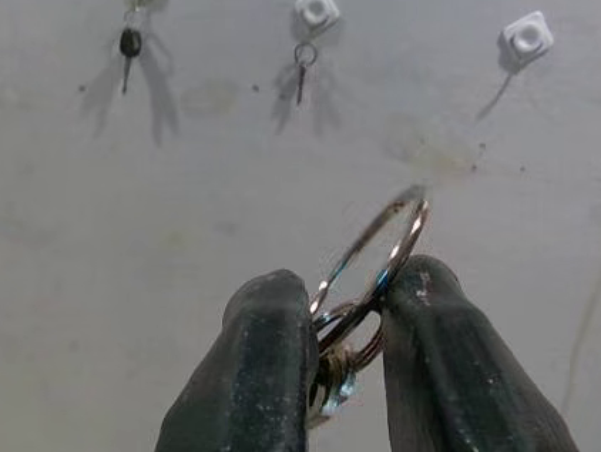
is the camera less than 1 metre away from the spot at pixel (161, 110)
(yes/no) yes
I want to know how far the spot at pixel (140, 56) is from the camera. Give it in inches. 31.0 inches
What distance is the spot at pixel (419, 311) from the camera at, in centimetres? 7.9 centimetres
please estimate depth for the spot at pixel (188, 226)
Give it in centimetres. 82.3 centimetres
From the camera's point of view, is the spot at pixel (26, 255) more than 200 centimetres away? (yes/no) no
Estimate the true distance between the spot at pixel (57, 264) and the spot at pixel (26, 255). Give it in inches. 2.1 inches
